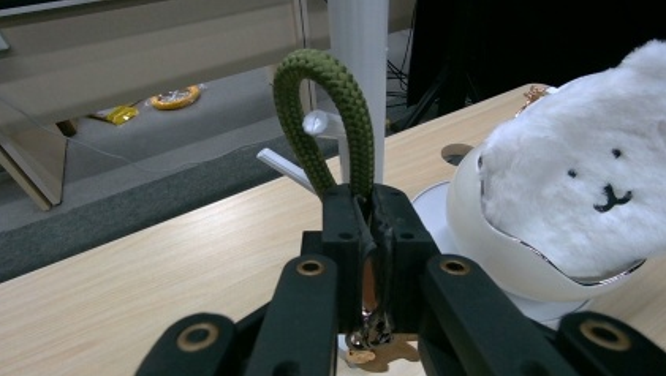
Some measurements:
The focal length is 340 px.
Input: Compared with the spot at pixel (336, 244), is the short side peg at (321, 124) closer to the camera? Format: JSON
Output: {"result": false}
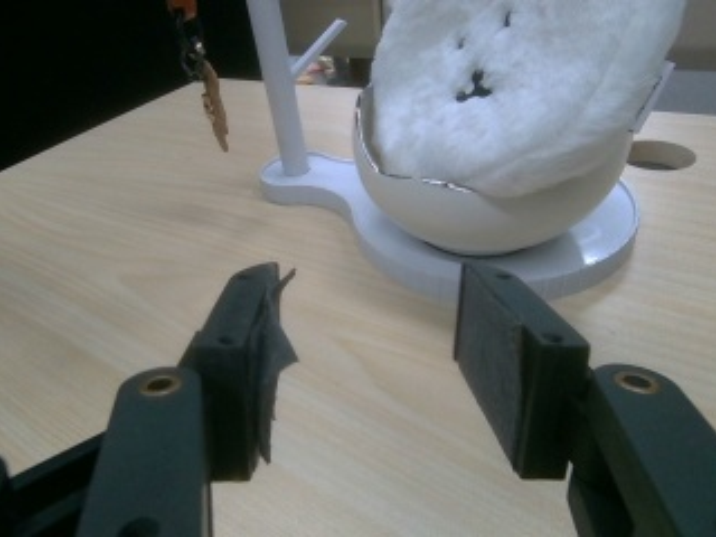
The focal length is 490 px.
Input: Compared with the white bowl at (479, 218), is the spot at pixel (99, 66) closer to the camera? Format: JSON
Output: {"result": false}
